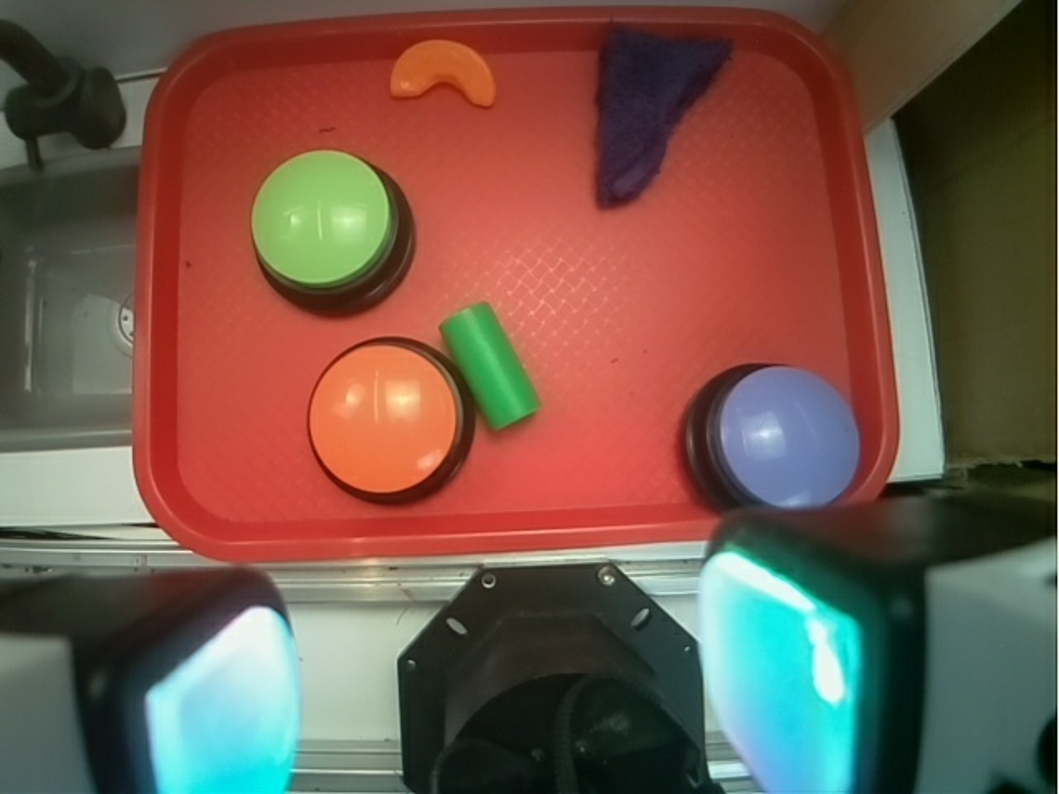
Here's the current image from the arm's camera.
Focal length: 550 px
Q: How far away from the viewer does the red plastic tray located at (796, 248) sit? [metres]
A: Seen from the camera, the red plastic tray located at (796, 248) lies at a depth of 0.308 metres.
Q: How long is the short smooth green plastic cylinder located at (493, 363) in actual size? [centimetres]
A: Tip to tip, the short smooth green plastic cylinder located at (493, 363) measures about 6.2 centimetres.
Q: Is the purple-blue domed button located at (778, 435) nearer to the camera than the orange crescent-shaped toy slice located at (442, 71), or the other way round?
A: The orange crescent-shaped toy slice located at (442, 71) and the purple-blue domed button located at (778, 435) differ in depth, and the closer of them is the purple-blue domed button.
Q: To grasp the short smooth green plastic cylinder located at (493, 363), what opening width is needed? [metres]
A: The short smooth green plastic cylinder located at (493, 363) is approximately 0.028 metres in width.
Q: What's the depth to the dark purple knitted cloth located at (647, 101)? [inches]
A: Seen from the camera, the dark purple knitted cloth located at (647, 101) lies at a depth of 12.1 inches.
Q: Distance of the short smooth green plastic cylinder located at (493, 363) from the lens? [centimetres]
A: The camera sees the short smooth green plastic cylinder located at (493, 363) at a depth of 27.4 centimetres.
